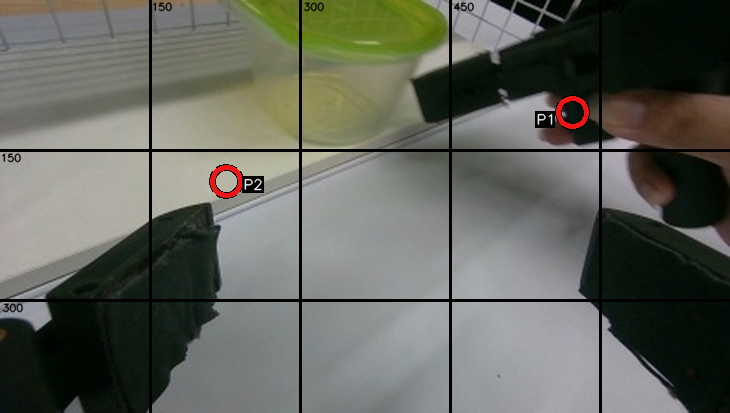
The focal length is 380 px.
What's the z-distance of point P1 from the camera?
Looks like 165 millimetres.

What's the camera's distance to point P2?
It's about 172 millimetres away.

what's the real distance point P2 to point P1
Roughly 159 millimetres in a straight line.

